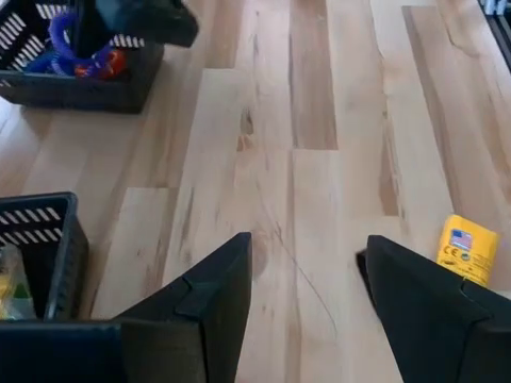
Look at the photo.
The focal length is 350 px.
Tell me: which way should the gripper move sideways to line up with the dark basket at pixel <32, 221>, left or right?

left

Is the dark basket at pixel <32, 221> on the right-hand or left-hand side of the yellow box at pixel <467, 249> in this picture?

left

